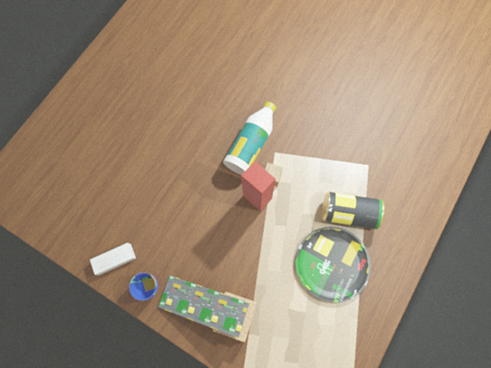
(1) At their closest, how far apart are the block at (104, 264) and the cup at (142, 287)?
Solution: 42 millimetres
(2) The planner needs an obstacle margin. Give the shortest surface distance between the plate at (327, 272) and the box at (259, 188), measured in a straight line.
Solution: 114 millimetres
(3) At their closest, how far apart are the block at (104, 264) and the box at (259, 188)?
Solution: 276 millimetres
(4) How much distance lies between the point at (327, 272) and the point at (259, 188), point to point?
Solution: 259 millimetres
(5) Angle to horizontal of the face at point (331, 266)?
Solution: 0°
